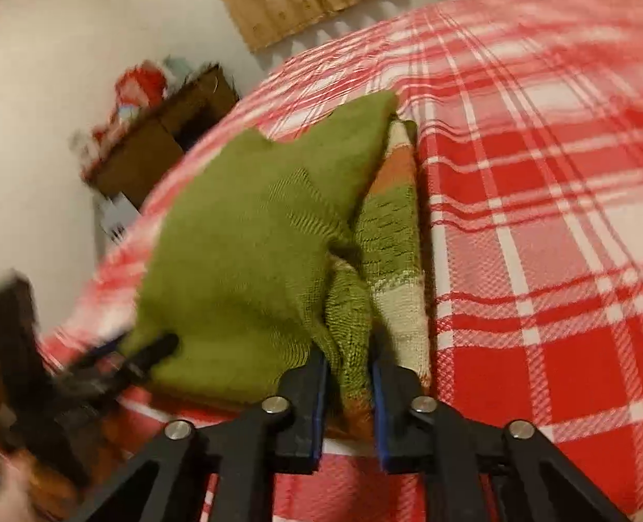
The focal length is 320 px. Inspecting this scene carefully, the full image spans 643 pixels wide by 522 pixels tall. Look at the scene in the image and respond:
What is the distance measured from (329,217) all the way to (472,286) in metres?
0.075

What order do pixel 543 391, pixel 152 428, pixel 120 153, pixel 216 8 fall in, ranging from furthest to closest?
pixel 216 8 > pixel 120 153 > pixel 152 428 > pixel 543 391

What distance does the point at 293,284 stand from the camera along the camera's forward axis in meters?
0.134

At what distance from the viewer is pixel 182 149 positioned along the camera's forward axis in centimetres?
172.7

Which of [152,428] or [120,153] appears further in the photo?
[120,153]

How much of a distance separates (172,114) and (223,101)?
1.636 feet

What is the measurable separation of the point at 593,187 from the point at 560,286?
70mm

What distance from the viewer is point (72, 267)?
151.1 centimetres

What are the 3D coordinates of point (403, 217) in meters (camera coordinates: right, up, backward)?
(0.041, 0.022, -0.155)

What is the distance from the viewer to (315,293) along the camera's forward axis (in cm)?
12.8

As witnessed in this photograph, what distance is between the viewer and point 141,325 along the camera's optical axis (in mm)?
214

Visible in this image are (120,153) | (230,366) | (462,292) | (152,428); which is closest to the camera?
(462,292)

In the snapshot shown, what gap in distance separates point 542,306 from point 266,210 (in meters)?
0.141

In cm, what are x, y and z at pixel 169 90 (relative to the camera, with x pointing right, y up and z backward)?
(-115.2, 125.1, -193.5)

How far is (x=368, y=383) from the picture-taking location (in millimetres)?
98

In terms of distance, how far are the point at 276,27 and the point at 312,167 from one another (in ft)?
7.118

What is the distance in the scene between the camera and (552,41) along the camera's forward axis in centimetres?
25.1

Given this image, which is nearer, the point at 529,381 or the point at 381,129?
the point at 529,381

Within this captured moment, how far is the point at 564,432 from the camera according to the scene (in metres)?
0.071

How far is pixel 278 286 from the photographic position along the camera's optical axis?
14.0 cm

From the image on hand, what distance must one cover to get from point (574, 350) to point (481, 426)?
0.054 m

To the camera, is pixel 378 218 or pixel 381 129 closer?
pixel 378 218

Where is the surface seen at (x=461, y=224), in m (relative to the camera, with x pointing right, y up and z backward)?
(0.073, 0.019, -0.156)
